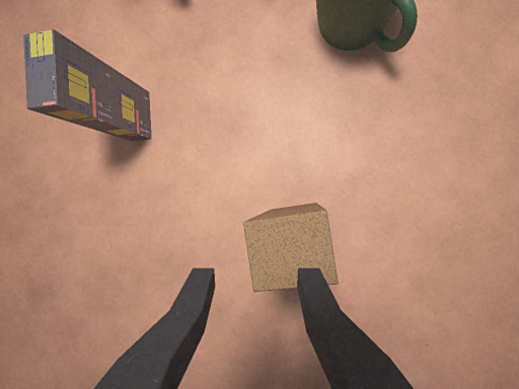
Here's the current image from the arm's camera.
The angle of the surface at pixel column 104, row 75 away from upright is 0 degrees.
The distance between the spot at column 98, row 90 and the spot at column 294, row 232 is 8.2 inches.
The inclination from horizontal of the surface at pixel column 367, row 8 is 89 degrees.
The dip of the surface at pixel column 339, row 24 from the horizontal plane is 87 degrees.
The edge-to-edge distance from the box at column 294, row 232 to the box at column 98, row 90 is 6.2 inches.
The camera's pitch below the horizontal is 81 degrees.
